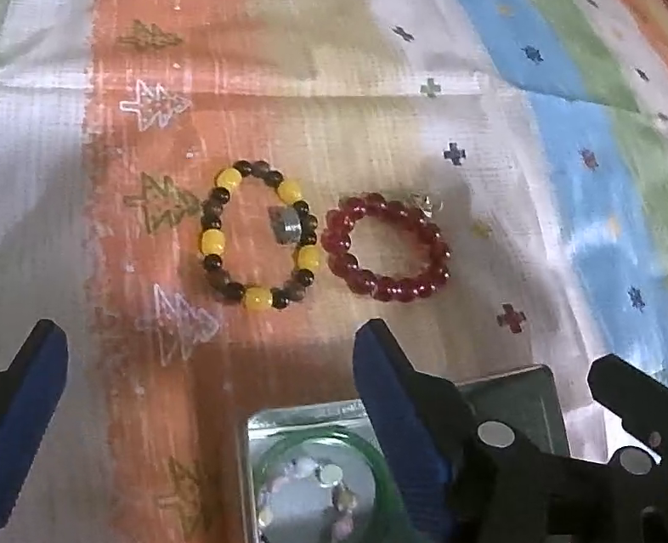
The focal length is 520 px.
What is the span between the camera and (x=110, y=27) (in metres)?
0.296

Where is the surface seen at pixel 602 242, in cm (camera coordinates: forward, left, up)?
(36.0, -20.5, 1.4)

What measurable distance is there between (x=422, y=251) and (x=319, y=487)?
14.5 cm

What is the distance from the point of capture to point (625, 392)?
5.98 inches

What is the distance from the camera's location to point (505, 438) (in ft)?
0.292

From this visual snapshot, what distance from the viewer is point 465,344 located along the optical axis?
290 millimetres

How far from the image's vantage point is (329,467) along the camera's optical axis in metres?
0.237

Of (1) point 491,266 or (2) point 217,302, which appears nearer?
(2) point 217,302

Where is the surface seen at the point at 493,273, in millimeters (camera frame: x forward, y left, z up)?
(310, -98, -3)

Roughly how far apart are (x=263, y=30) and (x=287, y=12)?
0.030 m

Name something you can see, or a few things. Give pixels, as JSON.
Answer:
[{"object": "green bangle", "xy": [367, 450]}, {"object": "pale beaded bracelet", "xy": [315, 489]}]

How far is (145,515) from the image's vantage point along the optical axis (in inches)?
7.76

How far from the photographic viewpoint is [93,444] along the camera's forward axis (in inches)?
7.88

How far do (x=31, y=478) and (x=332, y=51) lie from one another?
319mm

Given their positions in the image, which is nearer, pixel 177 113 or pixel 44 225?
pixel 44 225

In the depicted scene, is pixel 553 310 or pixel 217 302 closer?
pixel 217 302

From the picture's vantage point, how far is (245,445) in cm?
17.3

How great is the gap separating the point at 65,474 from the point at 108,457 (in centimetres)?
2.1
